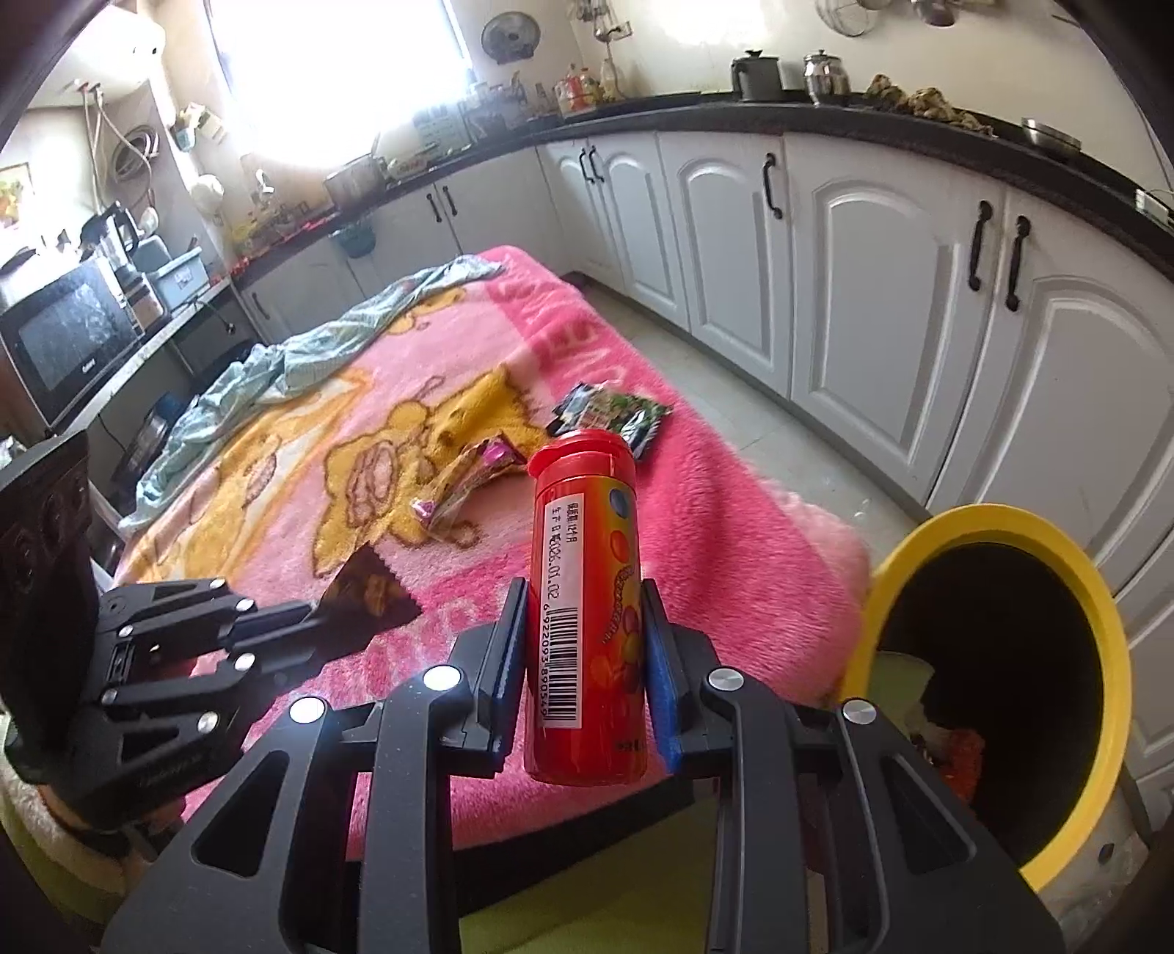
Operator: I'd like to know the width of the red candy tube at pixel (588, 617).
Robot: 2.7 centimetres
Operator: The red candy tube at pixel (588, 617) — depth?
Robot: 9.8 centimetres
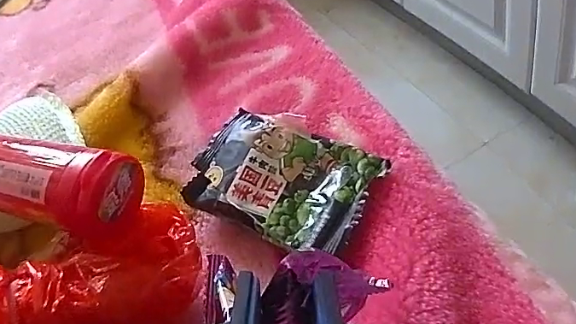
Operator: The purple candy wrapper at pixel (290, 292) — depth?
Robot: 12.7 centimetres
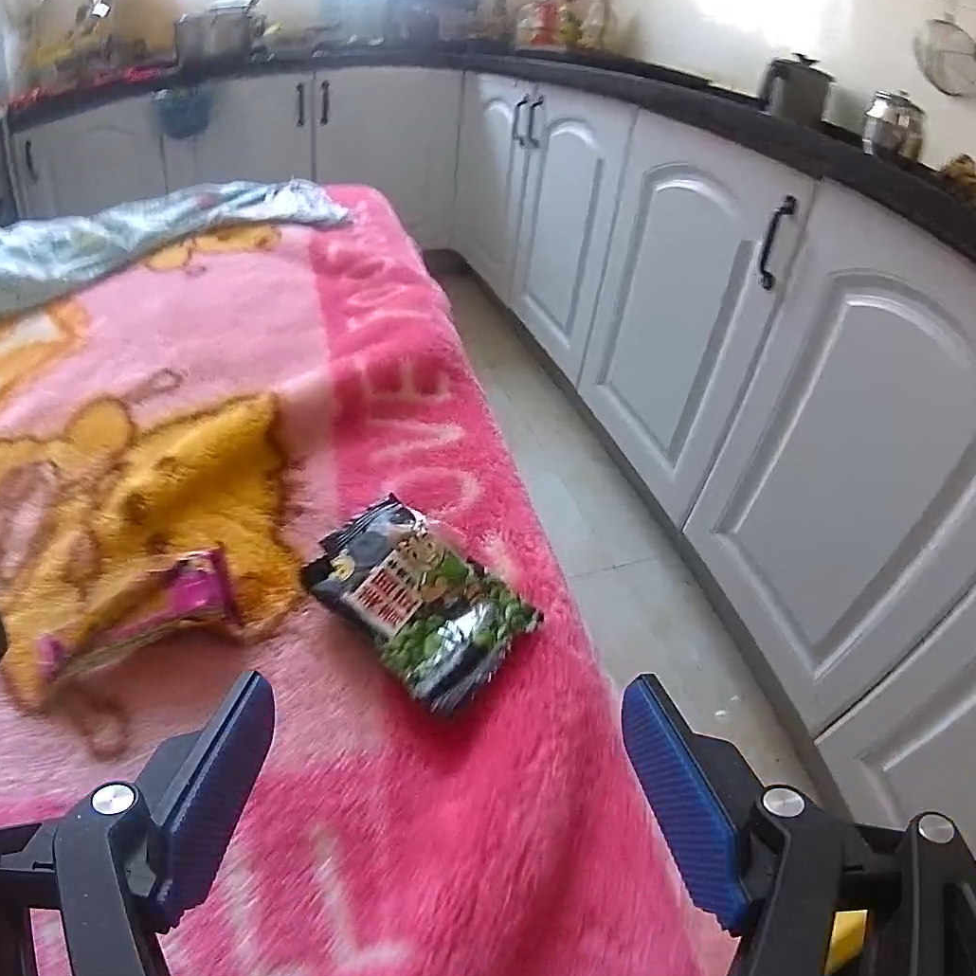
Operator: The white cabinets at pixel (889, 406) — depth?
Robot: 47.0 centimetres
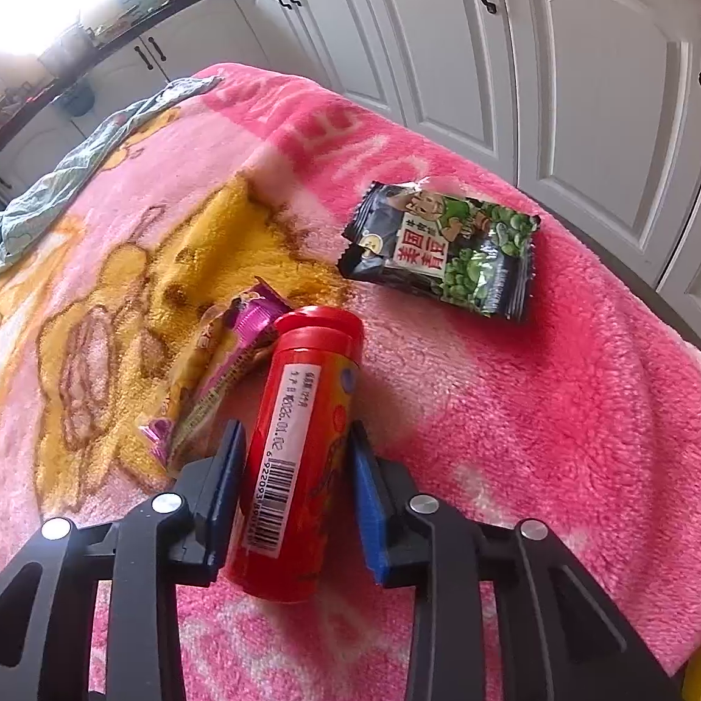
Operator: The red tube at pixel (302, 453) — depth?
Robot: 9.9 centimetres
